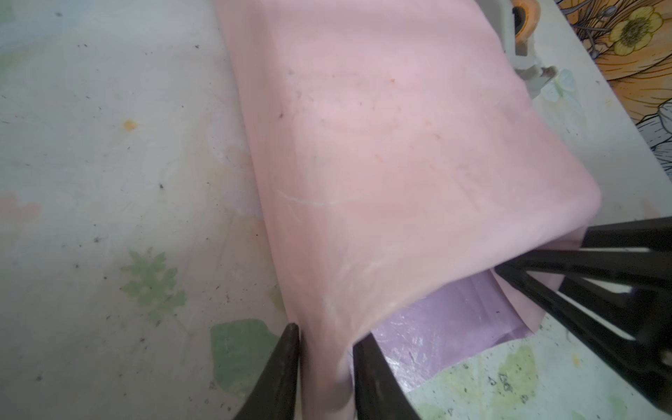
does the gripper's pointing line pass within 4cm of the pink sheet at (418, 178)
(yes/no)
no

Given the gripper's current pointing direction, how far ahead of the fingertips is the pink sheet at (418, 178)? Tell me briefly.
The pink sheet at (418, 178): 1.2cm.

